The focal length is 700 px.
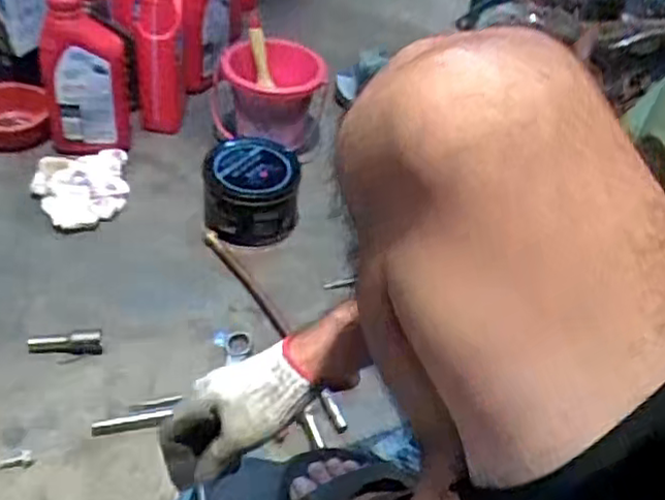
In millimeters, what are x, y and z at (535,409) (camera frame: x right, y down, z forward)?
(89, 70, 308)

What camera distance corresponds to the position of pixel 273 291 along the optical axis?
0.898 metres

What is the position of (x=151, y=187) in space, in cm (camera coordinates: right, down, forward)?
(-27.8, -9.6, 107.2)

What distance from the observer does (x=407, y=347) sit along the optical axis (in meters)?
0.342

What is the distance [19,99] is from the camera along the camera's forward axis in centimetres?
111.3

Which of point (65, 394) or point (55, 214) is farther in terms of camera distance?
point (55, 214)

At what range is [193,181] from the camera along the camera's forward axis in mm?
1105

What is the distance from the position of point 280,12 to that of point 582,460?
172.7 cm

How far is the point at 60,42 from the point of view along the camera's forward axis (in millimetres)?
1042

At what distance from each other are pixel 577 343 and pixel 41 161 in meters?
0.910

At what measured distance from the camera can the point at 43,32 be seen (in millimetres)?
1044

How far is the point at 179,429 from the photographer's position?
1.813 feet

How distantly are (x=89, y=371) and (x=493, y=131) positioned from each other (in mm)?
642

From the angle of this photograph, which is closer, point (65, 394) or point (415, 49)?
point (415, 49)

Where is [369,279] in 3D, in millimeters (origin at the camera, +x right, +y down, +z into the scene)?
(18, 14, 339)

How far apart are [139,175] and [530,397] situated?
86.9 centimetres

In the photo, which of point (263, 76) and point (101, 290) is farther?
point (263, 76)

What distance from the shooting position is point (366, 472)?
68.3 cm

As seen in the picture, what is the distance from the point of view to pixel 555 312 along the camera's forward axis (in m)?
0.294

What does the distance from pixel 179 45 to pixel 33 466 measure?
0.739 m

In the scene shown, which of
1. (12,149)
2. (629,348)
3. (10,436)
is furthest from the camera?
(12,149)

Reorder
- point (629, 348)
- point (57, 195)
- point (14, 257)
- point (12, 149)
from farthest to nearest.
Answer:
point (12, 149) → point (57, 195) → point (14, 257) → point (629, 348)

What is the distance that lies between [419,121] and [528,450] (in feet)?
0.512
